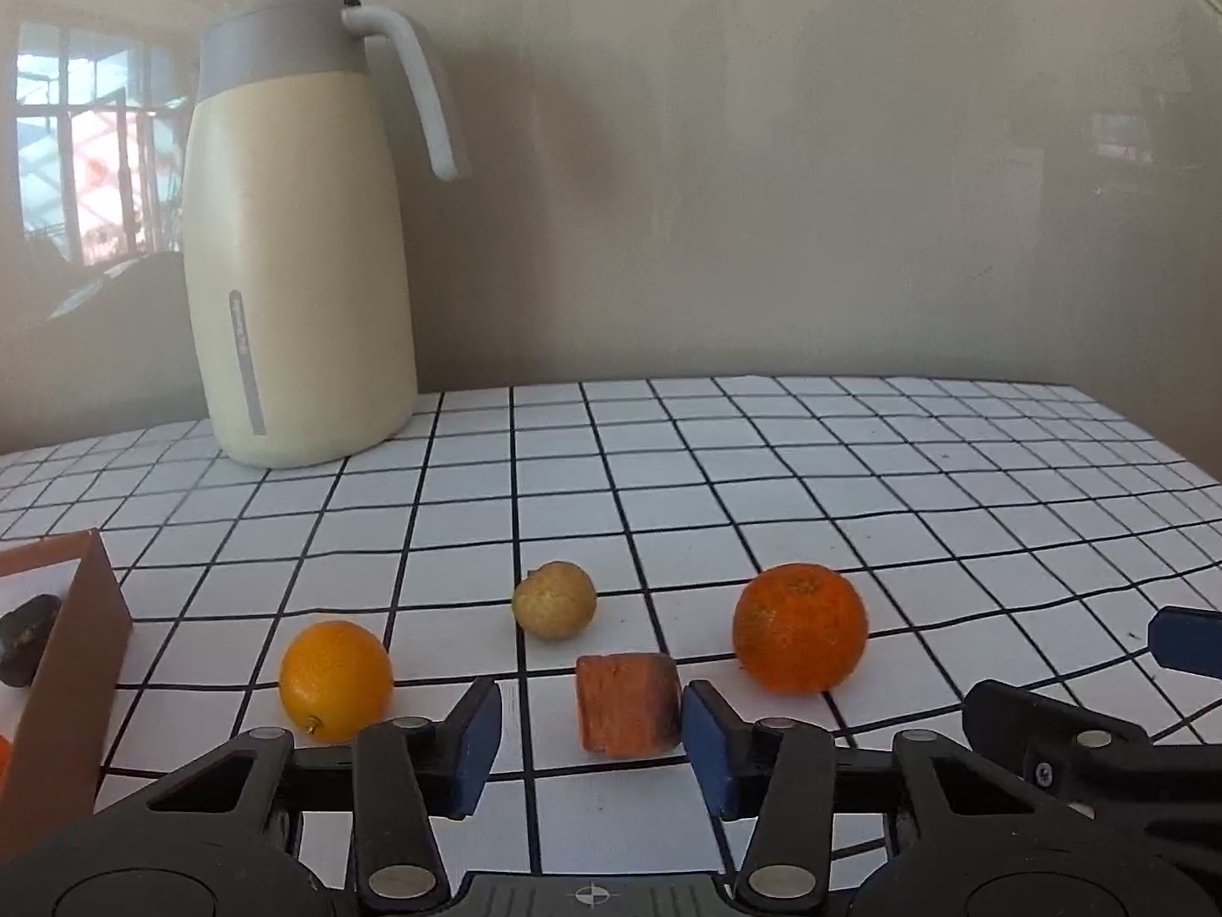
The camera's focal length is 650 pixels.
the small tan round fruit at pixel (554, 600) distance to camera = 208 millimetres
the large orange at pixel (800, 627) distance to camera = 181 millimetres
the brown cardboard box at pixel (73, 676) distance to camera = 156 millimetres
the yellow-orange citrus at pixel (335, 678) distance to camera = 168 millimetres
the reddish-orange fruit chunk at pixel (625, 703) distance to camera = 159 millimetres
